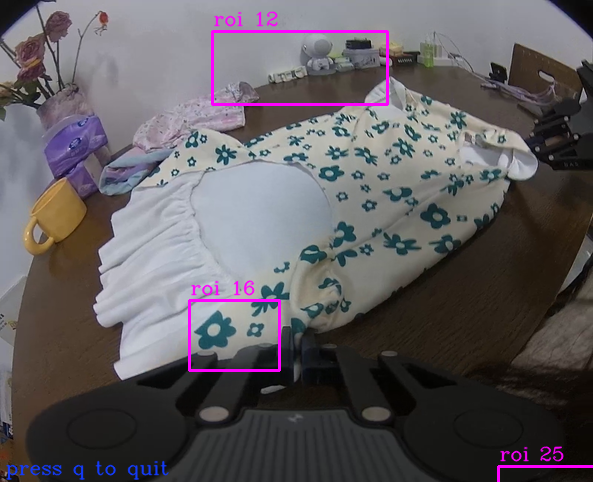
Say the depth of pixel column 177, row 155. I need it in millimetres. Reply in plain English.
Maybe 355 mm.
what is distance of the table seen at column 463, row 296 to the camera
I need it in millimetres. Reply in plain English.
Somewhere near 185 mm.
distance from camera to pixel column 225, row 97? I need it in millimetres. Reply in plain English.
Around 481 mm.
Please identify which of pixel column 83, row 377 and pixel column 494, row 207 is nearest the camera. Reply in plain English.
Should be pixel column 83, row 377.
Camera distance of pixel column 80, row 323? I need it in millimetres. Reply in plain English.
About 231 mm from the camera.
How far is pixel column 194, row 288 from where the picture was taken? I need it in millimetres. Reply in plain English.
Roughly 218 mm.
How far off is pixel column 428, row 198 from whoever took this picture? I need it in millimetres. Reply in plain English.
Approximately 238 mm.
